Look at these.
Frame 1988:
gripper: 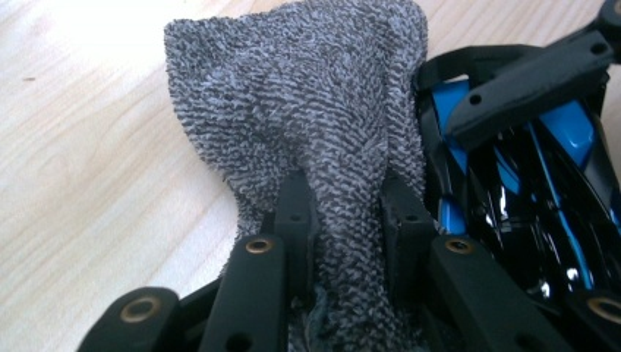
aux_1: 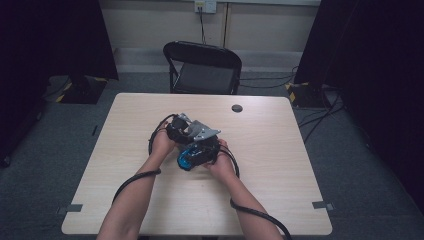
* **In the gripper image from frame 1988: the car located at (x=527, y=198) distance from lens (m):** 0.096
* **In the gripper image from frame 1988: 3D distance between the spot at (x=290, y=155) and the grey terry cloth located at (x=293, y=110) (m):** 0.012
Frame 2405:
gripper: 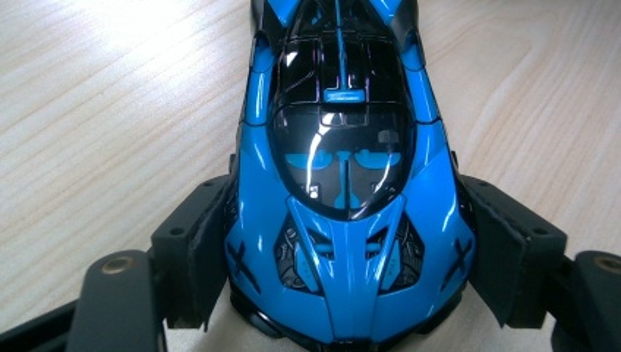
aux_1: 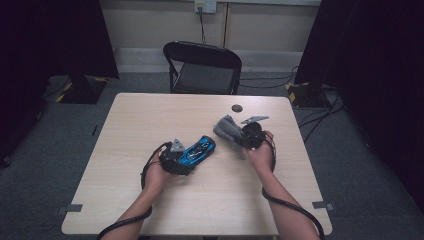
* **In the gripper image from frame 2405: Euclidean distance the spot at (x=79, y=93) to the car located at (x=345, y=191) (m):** 0.130
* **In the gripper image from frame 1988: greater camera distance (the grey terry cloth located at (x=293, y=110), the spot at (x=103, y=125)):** spot at (x=103, y=125)
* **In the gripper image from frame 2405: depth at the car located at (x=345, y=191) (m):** 0.077
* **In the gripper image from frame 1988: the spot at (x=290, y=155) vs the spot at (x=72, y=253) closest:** spot at (x=290, y=155)
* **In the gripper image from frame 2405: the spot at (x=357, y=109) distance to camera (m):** 0.081
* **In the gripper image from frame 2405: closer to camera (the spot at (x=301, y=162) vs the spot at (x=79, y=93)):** spot at (x=301, y=162)
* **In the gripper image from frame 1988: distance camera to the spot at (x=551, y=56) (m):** 0.086
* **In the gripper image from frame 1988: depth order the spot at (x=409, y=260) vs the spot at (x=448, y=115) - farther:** spot at (x=448, y=115)
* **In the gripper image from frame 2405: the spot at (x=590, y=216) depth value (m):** 0.110
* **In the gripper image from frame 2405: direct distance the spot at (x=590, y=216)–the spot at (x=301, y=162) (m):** 0.106
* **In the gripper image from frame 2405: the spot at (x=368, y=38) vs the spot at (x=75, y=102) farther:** spot at (x=75, y=102)
